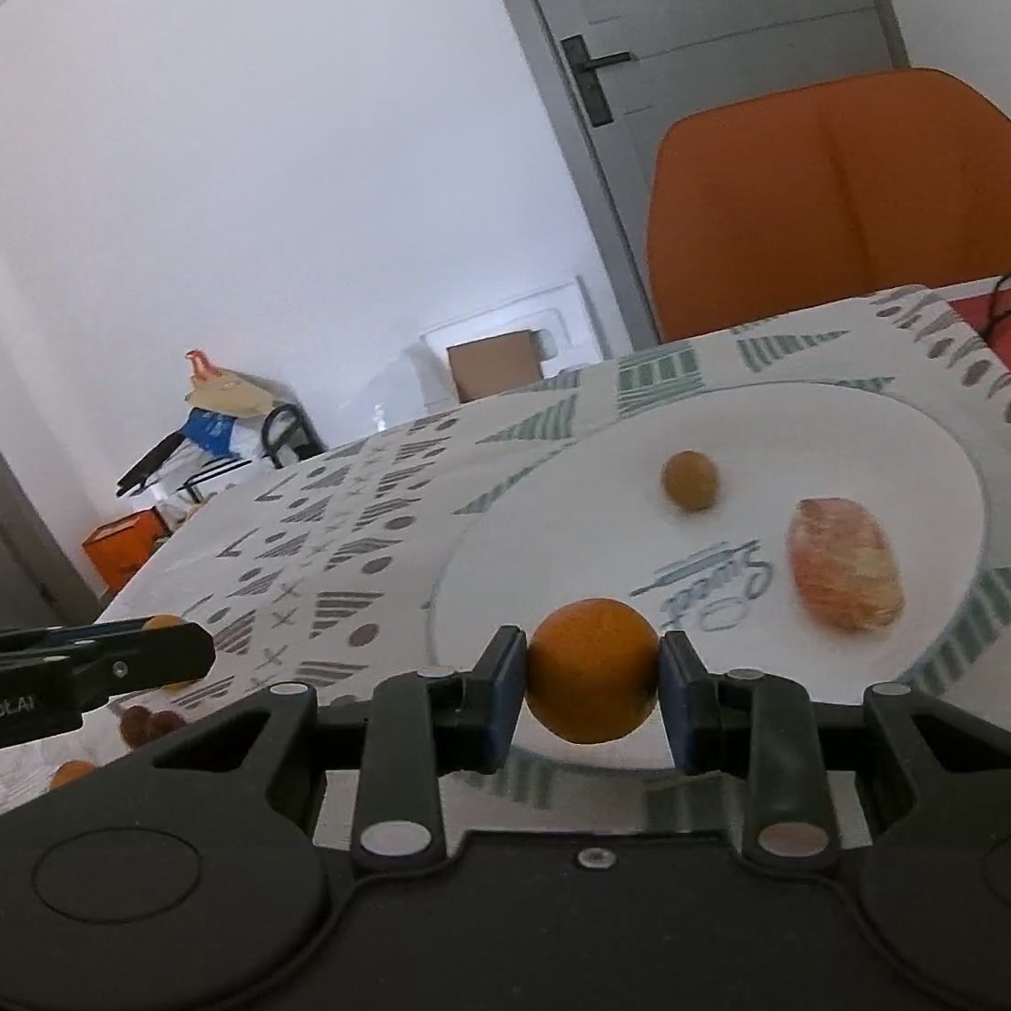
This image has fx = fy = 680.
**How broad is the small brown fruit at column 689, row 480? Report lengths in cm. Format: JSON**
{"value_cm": 2.6}

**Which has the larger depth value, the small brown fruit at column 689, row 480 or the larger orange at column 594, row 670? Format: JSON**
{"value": "small brown fruit"}

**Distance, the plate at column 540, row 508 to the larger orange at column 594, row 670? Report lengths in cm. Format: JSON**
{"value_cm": 18.4}

